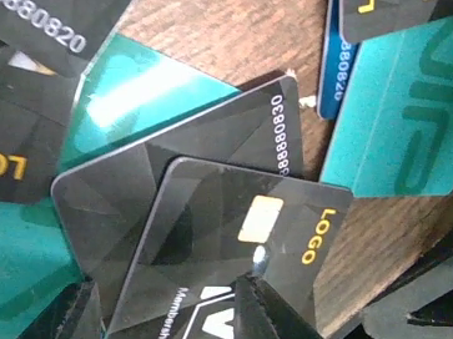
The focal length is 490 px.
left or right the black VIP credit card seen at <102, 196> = left
